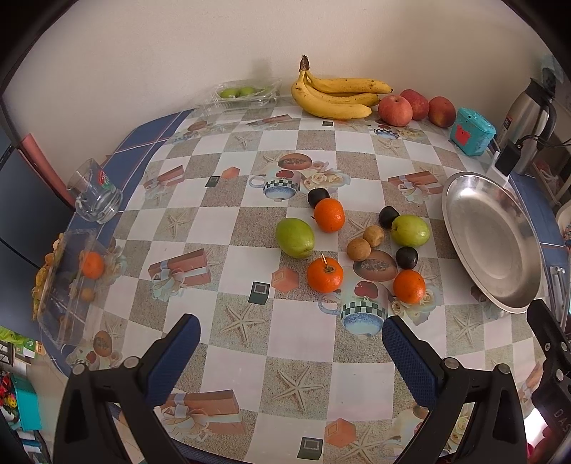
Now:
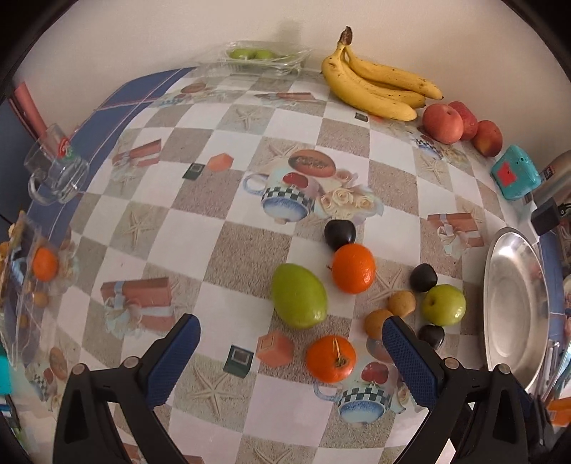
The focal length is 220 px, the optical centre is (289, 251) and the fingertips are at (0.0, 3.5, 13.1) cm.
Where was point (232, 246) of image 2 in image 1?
[247, 220]
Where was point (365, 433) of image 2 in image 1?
[372, 345]
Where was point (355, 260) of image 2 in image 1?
[327, 205]
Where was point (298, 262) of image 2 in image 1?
[290, 217]
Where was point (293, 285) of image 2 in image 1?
[287, 226]
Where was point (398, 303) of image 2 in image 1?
[368, 232]
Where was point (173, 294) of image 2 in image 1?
[208, 258]
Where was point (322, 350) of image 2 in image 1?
[315, 265]
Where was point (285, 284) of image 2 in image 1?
[282, 228]
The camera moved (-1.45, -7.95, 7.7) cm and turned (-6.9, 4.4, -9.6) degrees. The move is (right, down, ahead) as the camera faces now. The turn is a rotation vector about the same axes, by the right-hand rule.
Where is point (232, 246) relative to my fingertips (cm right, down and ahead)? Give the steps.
Same point in image 1: (247, 220)
Lens distortion: small
Without the rotation = (247, 220) rotated by (6.9, -4.4, 9.6) degrees = (236, 183)
Disparity in y = 183 - 246 = -63 px
Pixels from centre = 183 - 251 = -68 px
Depth = (focal length * move down - pixels from centre * move ahead) / disparity = (220 * (-7.95) - (-68) * 7.7) / (-63) = (-1749 - (-523.6)) / (-63) = -1225.4 / (-63) = 19.5 cm
Right of the camera = (x - centre x) * depth / focal length = (232 - 289) * 19.5 / 220 = -5.1 cm
Down from the camera = (y - centre y) * depth / focal length = (246 - 251) * 19.5 / 220 = -0.4 cm
From the fingertips = (right, down, depth) - fingertips = (-5.1, -0.4, 19.5) - (0.0, 3.5, 13.1) = (-5.1, -3.9, 6.4) cm
Between the fingers? no
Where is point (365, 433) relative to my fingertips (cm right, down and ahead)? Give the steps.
Same point in image 1: (372, 345)
Lens distortion: too large to triangulate
Depth by eye ~ 13.6 cm
Right of the camera ~ 6.8 cm
Down from the camera ~ 16.2 cm
From the fingertips = (right, down, depth) - fingertips = (6.8, 16.2, 13.6) - (0.0, 3.5, 13.1) = (6.8, 12.7, 0.5) cm
Between the fingers? no
